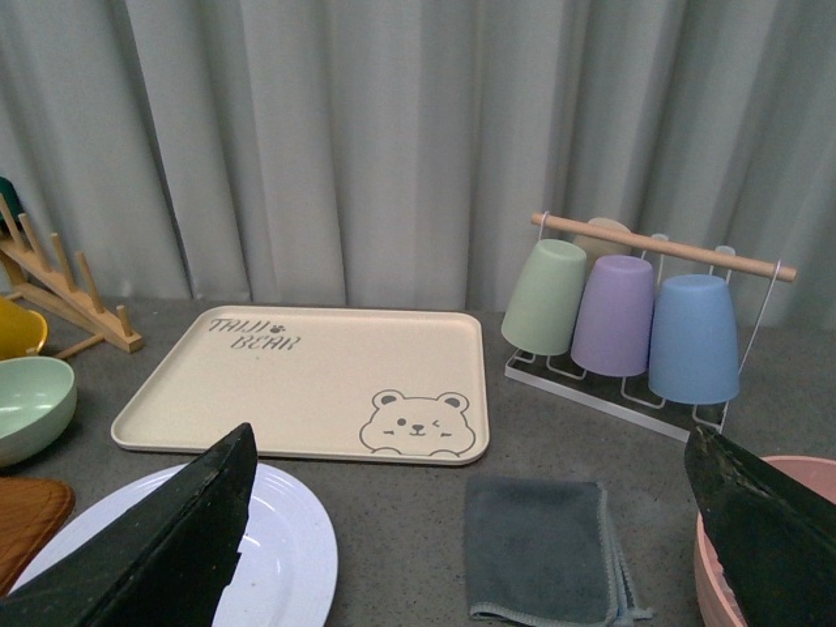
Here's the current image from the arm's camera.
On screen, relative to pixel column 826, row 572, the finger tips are higher.
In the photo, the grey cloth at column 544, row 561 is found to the right of the gripper.
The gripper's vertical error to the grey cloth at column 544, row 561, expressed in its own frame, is 11.5 in down.
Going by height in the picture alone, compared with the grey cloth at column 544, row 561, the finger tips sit higher.
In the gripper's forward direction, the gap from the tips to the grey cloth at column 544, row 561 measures 7.0 in.
